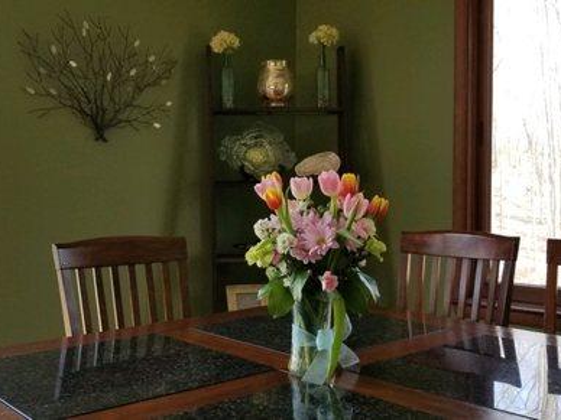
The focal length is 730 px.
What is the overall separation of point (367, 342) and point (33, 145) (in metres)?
1.69

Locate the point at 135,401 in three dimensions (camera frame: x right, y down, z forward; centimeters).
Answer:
(-24, 31, 118)

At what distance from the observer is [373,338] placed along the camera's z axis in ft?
5.40

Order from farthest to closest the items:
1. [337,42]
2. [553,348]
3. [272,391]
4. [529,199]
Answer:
[337,42] > [529,199] > [553,348] > [272,391]

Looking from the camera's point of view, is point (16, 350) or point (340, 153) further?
point (340, 153)

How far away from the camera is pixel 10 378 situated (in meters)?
1.32

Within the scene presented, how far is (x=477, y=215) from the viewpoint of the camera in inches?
114

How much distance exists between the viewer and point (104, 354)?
59.4 inches

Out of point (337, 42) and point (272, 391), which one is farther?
point (337, 42)

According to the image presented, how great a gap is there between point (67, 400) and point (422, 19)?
2.33 meters

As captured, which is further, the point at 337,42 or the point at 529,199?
the point at 337,42

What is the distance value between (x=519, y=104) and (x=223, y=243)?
1433 millimetres

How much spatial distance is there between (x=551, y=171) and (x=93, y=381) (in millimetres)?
2006

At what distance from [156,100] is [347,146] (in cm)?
85

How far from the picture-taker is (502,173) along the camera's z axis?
9.38 feet

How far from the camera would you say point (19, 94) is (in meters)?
2.71

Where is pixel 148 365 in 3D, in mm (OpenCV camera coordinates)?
(-257, 303, 1412)

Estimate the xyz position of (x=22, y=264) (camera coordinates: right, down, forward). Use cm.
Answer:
(-97, 21, 273)

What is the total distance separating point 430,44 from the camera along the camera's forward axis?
2990 millimetres

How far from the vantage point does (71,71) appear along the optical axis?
2839mm

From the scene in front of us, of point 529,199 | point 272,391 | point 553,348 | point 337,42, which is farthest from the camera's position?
point 337,42

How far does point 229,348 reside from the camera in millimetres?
1552

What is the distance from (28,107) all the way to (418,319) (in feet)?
5.58
